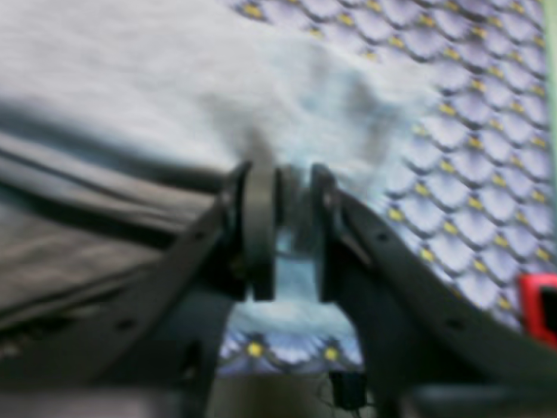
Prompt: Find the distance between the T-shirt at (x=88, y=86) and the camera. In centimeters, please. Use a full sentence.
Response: The T-shirt at (x=88, y=86) sits 13.3 cm from the camera.

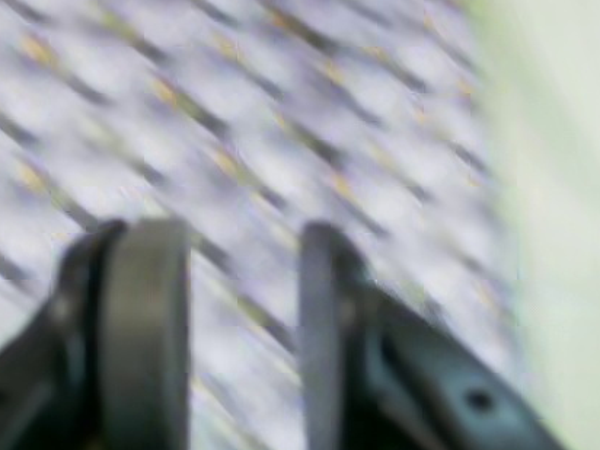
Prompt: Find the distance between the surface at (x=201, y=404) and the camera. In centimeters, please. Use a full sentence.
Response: The surface at (x=201, y=404) sits 21.4 cm from the camera.

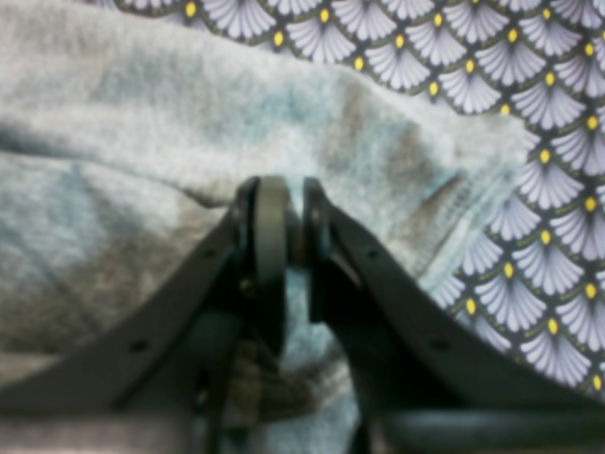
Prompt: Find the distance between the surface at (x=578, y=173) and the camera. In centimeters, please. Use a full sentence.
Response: The surface at (x=578, y=173) sits 17.1 cm from the camera.

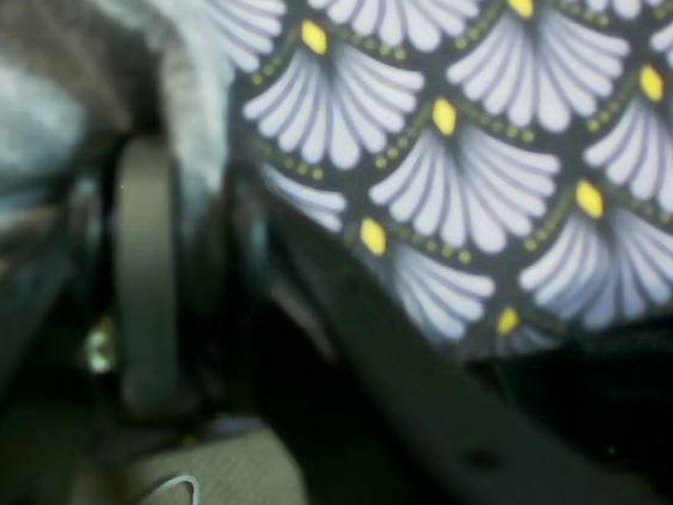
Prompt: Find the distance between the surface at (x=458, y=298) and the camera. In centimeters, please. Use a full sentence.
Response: The surface at (x=458, y=298) sits 12.2 cm from the camera.

